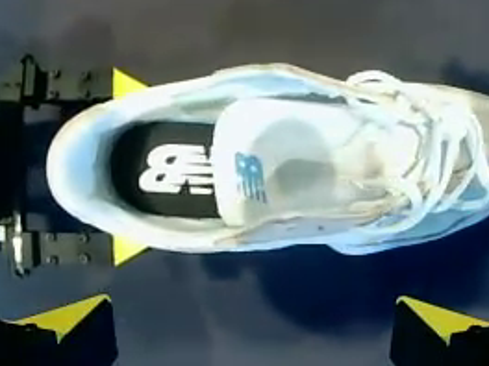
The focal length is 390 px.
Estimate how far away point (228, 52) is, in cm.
27.3
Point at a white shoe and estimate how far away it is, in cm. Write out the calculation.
Location: (252, 156)
Endpoints: (288, 244), (290, 66)
Apparent size = √((290 - 288)² + (244 - 66)²) = 178 px
Actual size ≈ 7.9 cm
Depth = focal length · actual size / apparent size = 390 · 7.9 / 178 = 17.3 cm
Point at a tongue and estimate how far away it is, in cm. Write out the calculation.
Location: (289, 159)
Endpoints: (212, 162), (408, 162)
Apparent size = 408 - 212 = 196 px
Actual size ≈ 9.8 cm
Depth = focal length · actual size / apparent size = 390 · 9.8 / 196 = 19.5 cm
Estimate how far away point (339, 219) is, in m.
0.17
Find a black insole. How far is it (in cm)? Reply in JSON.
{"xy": [162, 174], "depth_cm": 22.9}
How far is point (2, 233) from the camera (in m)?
0.20
